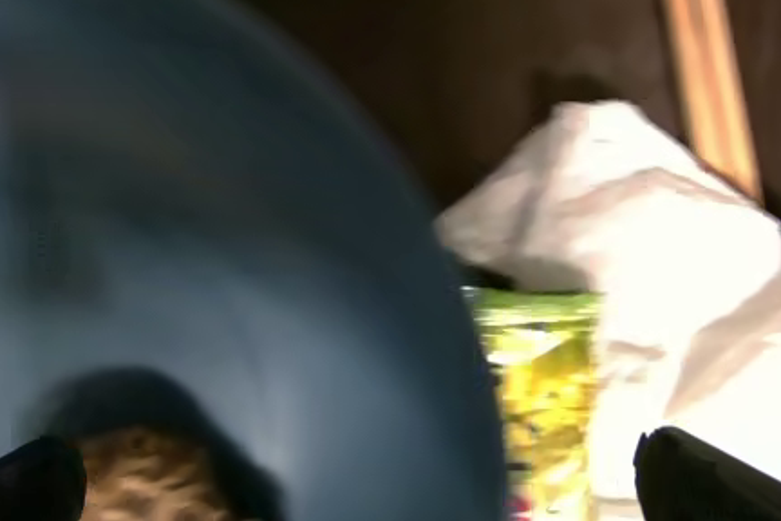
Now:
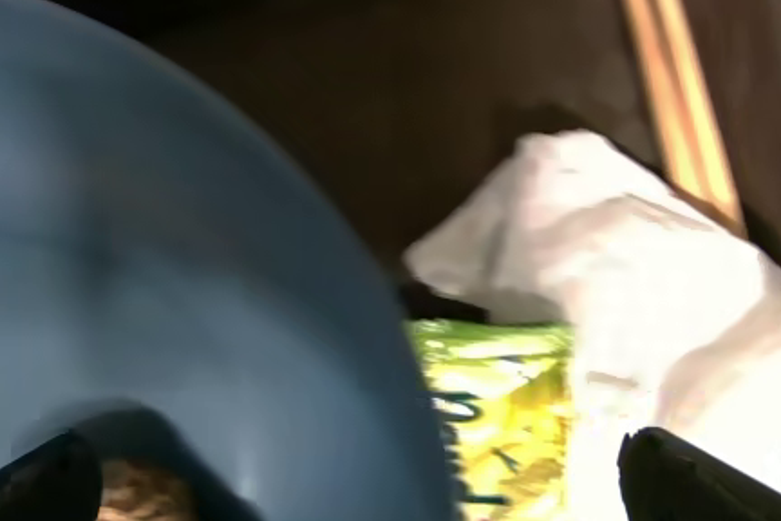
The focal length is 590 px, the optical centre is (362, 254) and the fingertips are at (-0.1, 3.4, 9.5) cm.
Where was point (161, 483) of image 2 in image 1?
[184, 452]
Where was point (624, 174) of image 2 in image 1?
[655, 146]
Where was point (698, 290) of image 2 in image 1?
[722, 262]
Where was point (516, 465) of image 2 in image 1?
[538, 431]
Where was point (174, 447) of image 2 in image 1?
[192, 414]
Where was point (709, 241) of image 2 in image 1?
[734, 215]
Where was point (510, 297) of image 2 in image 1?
[537, 266]
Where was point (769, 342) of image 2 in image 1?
out of view
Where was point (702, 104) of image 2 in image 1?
[730, 77]
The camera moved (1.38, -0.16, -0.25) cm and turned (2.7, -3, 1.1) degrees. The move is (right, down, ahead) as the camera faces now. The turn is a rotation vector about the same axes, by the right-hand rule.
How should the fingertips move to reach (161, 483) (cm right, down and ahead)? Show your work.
In image 1: (184, 452)
Lens distortion: small
Without the rotation = (184, 452) rotated by (-2.7, 3, -1.1) degrees = (219, 484)
Disparity in x = 219 - 161 = 58 px
Pixels from centre = 219 - 362 = -143 px
Depth = (focal length × move right - pixels from centre × move ahead) / disparity = (590 × 1.38 - (-143) × (-0.25)) / 58 = (814.2 - 35.75) / 58 = 778.45 / 58 = 13.4 cm
Right of the camera = (x - centre x) × depth / focal length = (161 - 362) × 13.4 / 590 = -4.6 cm
Down from the camera = (y - centre y) × depth / focal length = (483 - 254) × 13.4 / 590 = 5.2 cm
From the fingertips = (right, down, depth) - fingertips = (-4.6, 5.2, 13.4) - (-0.1, 3.4, 9.5) = (-4.5, 1.8, 3.9) cm
If I closed now, would that point be between the fingertips? no
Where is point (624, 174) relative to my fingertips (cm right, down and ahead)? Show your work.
In image 1: (655, 146)
Lens distortion: small
Without the rotation = (655, 146) rotated by (-2.7, 3, -1.1) degrees = (690, 166)
Disparity in x = 690 - 624 = 66 px
Pixels from centre = 690 - 362 = 328 px
Depth = (focal length × move right - pixels from centre × move ahead) / disparity = (590 × 1.38 - 328 × (-0.25)) / 66 = (814.2 - (-82)) / 66 = 896.2 / 66 = 13.6 cm
Right of the camera = (x - centre x) × depth / focal length = (624 - 362) × 13.6 / 590 = 6.0 cm
Down from the camera = (y - centre y) × depth / focal length = (174 - 254) × 13.6 / 590 = -1.8 cm
From the fingertips = (right, down, depth) - fingertips = (6.0, -1.8, 13.6) - (-0.1, 3.4, 9.5) = (6.1, -5.2, 4.1) cm
If I closed now, would that point be between the fingertips? no
